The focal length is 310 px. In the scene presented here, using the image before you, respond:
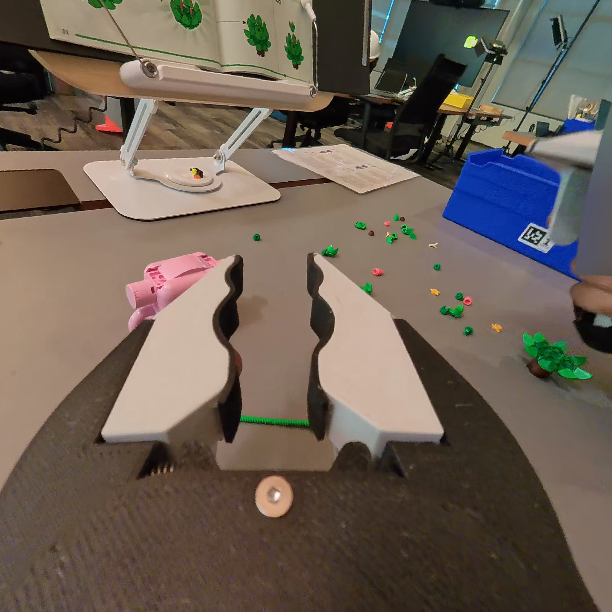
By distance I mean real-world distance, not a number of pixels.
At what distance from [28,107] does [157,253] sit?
345.5cm

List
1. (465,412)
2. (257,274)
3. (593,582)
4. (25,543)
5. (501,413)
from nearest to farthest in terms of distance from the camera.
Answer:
1. (25,543)
2. (465,412)
3. (593,582)
4. (501,413)
5. (257,274)

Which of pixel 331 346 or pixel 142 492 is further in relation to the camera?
pixel 331 346

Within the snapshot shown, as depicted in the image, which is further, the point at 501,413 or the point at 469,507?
the point at 501,413

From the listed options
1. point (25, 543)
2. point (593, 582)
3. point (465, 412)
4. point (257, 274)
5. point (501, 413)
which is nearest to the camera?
point (25, 543)

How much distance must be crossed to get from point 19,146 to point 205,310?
2.525 metres

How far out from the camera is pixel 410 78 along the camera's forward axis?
4.000 meters

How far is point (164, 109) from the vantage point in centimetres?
328.9

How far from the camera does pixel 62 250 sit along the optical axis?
9.85 inches

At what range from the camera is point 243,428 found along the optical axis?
18.5 cm

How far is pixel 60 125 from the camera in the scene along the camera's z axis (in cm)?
224.0

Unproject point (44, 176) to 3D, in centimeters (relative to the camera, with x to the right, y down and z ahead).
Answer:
(-30.7, -15.2, 33.1)

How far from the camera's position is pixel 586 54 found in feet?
16.417

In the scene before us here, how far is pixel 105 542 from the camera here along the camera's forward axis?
45 millimetres

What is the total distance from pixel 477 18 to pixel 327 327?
6.818 metres

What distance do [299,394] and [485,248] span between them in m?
0.411

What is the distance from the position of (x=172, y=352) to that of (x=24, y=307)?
20.0 cm

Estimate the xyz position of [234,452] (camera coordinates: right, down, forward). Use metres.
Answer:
(-0.040, 0.079, 0.173)

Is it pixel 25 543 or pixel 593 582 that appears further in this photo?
pixel 593 582

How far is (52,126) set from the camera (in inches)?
85.92

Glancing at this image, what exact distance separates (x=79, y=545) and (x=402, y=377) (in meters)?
0.067

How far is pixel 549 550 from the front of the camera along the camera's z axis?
0.178 feet

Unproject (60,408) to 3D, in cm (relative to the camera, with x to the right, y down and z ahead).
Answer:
(-5.3, 2.2, 6.5)
